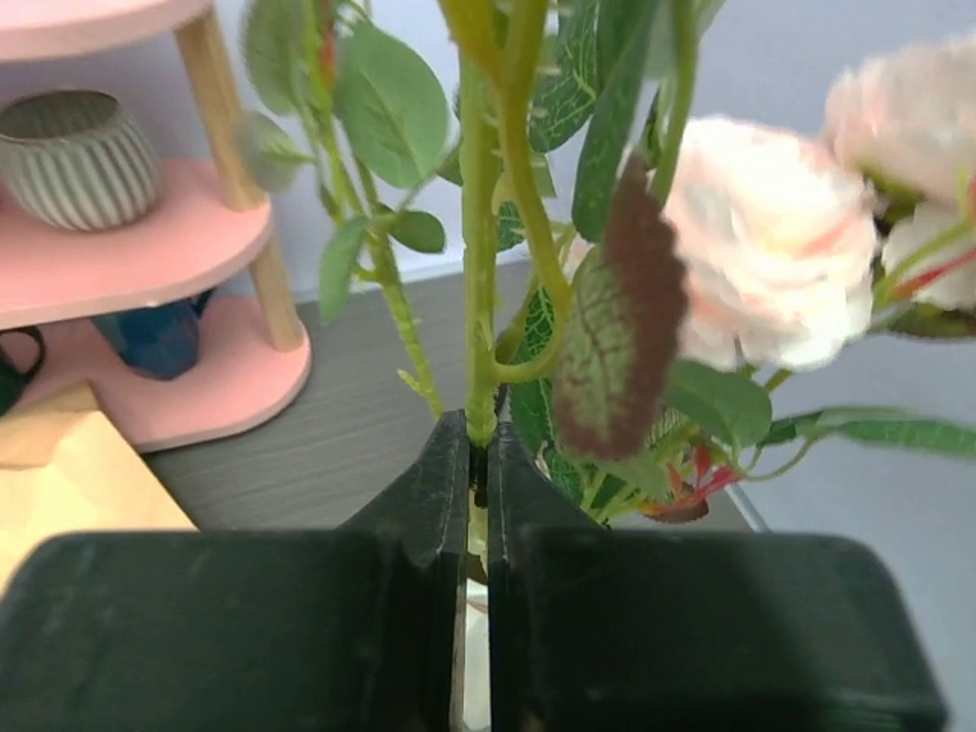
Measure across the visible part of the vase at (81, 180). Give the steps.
Actual span ≈ 10.0 cm
Edges: (81, 90), (81, 231)
Span in the image = 231 - 90 = 141 px
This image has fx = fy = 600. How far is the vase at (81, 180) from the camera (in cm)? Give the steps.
Distance = focal length × actual span / span in the image = 600 × 10.0 / 141 = 42.6 cm
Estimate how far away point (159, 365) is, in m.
0.548
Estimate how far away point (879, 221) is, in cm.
13.4
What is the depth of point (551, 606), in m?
0.032
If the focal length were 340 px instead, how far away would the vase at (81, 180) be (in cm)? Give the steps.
Distance = focal length × actual span / span in the image = 340 × 10.0 / 141 = 24.1 cm
